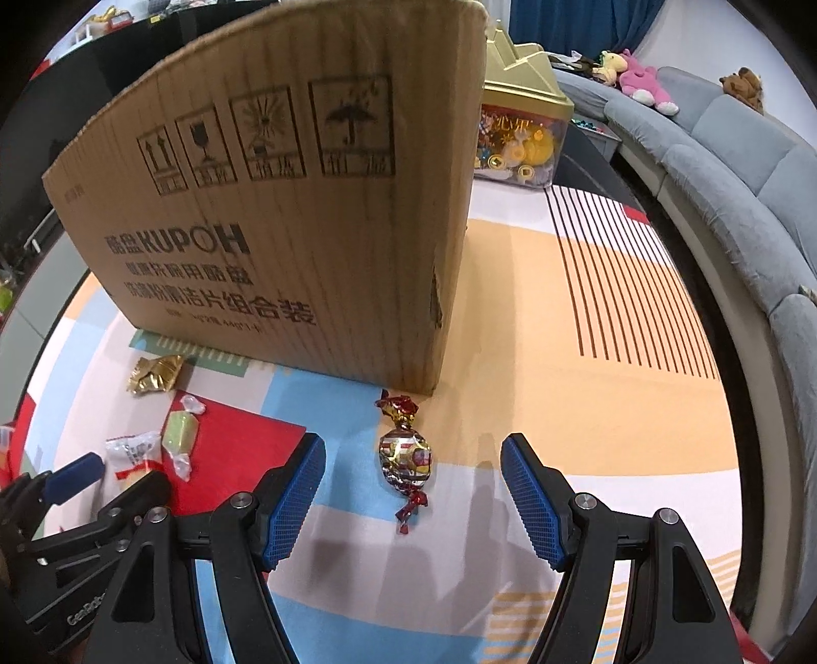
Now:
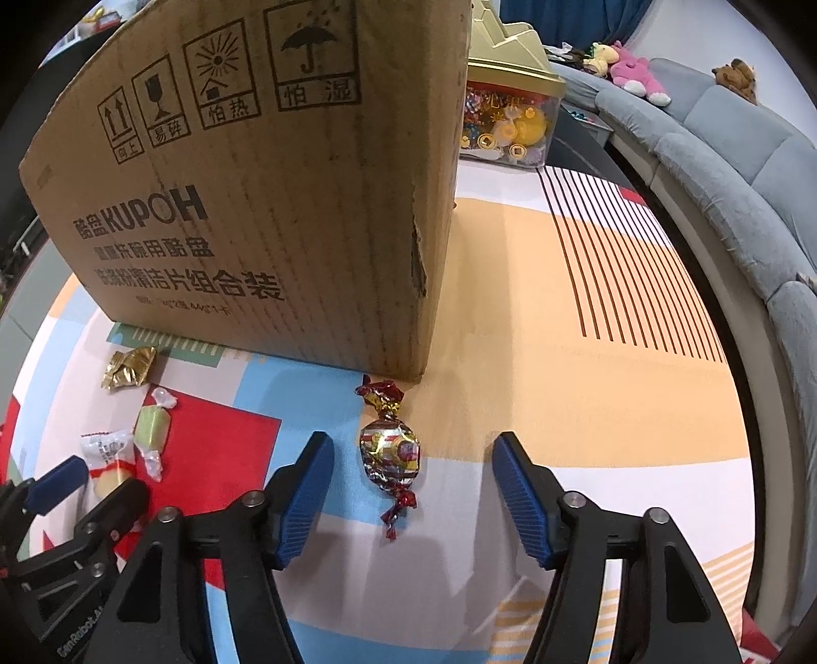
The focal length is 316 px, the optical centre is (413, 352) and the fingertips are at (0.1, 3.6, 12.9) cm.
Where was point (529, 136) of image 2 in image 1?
[537, 157]
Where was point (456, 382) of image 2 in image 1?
[464, 396]
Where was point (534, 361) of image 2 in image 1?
[535, 378]
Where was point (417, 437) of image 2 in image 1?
[429, 445]
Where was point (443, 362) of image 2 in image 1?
[453, 378]
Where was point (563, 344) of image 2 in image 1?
[563, 362]
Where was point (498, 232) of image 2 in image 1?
[504, 254]
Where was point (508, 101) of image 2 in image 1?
[518, 124]
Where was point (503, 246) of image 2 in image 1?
[509, 269]
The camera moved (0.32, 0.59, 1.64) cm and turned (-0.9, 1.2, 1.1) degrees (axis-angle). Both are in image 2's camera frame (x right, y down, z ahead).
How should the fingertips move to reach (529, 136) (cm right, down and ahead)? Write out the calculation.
In image 1: (537, 157)
Lens distortion: too large to triangulate
Estimated depth ≈ 21.8 cm
Right of the camera ≈ 10.3 cm
Down from the camera ≈ -19.2 cm
From the fingertips = (right, down, depth) - fingertips = (10.3, -19.2, 21.8) - (0.1, 3.6, 12.9) = (10.2, -22.8, 8.9) cm
Would closing now pinch that exact spot? no
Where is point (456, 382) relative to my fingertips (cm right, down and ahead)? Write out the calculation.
In image 1: (464, 396)
Lens distortion: small
With the camera's turn undone = (464, 396) rotated by (0.9, -1.2, -1.1) degrees = (458, 390)
Parallax in y = 390 - 382 = 8 px, too small to triangulate
Estimated depth ≈ 13.6 cm
Right of the camera = (x - centre x) * depth / focal length = (456 - 413) * 13.6 / 316 = 1.9 cm
Down from the camera = (y - centre y) * depth / focal length = (382 - 352) * 13.6 / 316 = 1.3 cm
From the fingertips = (right, down, depth) - fingertips = (1.9, 1.3, 13.6) - (0.1, 3.6, 12.9) = (1.8, -2.3, 0.7) cm
Would closing now pinch that exact spot? no
